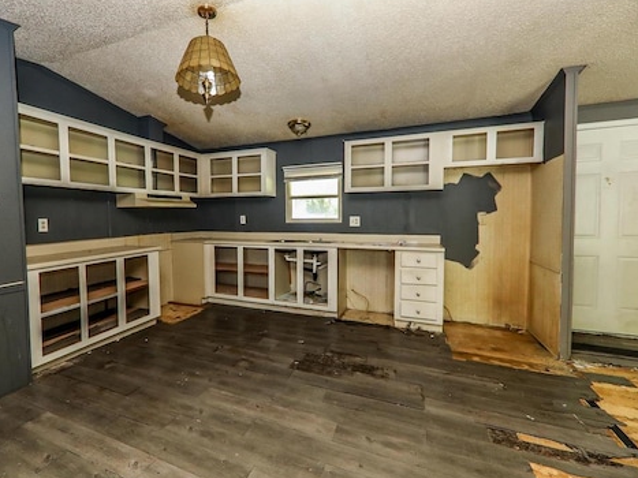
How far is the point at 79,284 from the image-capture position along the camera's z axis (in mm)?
2394

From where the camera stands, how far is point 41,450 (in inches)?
57.0

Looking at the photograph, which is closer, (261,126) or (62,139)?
(62,139)

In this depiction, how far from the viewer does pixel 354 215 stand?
156 inches

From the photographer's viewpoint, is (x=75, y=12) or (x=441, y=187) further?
(x=441, y=187)

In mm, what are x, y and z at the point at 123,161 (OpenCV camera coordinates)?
(-2079, -817, 2990)

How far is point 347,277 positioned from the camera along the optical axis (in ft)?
13.0

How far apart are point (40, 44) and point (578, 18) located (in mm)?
3749

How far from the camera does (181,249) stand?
3.92 meters

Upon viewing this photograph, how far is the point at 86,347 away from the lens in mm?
2498

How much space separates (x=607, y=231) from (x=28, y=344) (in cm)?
502

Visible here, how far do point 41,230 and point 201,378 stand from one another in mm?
2058

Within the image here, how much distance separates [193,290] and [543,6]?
13.4 feet

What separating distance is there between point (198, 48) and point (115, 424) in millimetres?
2227

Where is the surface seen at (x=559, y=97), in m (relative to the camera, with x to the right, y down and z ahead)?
(1.90, -1.15, 2.75)

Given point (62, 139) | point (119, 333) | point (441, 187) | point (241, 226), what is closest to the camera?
point (62, 139)

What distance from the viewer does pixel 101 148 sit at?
2.76m

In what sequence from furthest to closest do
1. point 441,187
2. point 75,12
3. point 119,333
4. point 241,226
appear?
point 241,226, point 441,187, point 119,333, point 75,12

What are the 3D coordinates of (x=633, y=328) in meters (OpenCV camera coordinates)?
(2.86, 0.82, 3.33)

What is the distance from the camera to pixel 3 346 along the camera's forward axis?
184cm

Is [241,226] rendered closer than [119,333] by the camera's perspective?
No

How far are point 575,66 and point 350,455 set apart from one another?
3.11 m

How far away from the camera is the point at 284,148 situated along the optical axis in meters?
4.11
